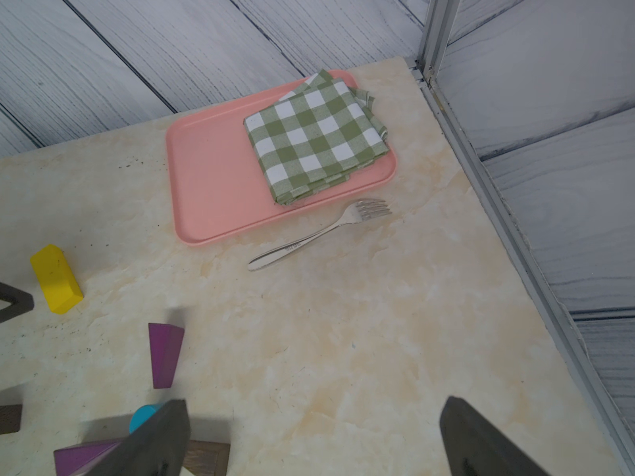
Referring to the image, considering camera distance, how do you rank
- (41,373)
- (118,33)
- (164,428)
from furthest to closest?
(118,33)
(41,373)
(164,428)

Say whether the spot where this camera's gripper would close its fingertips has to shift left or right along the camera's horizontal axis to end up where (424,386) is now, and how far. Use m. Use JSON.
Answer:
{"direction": "right", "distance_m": 0.106}

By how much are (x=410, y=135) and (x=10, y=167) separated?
63.3 centimetres

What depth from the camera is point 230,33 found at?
0.41 metres

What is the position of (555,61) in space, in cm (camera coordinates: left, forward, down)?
(-25.0, 29.0, -17.2)

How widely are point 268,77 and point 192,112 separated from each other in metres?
0.14

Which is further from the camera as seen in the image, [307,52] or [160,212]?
[307,52]

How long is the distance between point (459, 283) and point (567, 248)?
0.13 m

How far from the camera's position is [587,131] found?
27.0 cm

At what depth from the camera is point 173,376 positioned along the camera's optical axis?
0.928ft

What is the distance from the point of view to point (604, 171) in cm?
26.1

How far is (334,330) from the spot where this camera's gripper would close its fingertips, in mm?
202

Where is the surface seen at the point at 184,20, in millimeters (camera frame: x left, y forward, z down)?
(185, 388, -281)

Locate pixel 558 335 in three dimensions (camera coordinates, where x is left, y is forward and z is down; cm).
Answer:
(-27.7, 30.0, 10.5)

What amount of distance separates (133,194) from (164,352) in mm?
236

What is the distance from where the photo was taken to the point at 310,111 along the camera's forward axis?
39.7 centimetres

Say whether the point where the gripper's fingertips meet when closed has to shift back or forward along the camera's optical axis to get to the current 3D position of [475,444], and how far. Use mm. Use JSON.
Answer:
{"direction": "back", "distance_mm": 22}

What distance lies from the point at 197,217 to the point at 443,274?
1.052 ft

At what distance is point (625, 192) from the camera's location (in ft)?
0.81

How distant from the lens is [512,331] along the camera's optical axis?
0.900 feet

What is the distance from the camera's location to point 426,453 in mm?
238

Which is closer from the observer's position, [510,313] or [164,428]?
[164,428]

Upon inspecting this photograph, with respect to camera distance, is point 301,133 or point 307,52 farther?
point 307,52

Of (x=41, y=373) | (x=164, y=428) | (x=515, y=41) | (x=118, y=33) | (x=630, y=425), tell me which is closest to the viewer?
(x=164, y=428)

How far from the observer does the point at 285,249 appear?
0.33 m

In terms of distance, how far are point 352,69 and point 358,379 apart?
0.44 meters

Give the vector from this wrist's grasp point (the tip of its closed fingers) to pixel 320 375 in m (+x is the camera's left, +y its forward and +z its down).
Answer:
(-0.002, 0.180, 0.079)
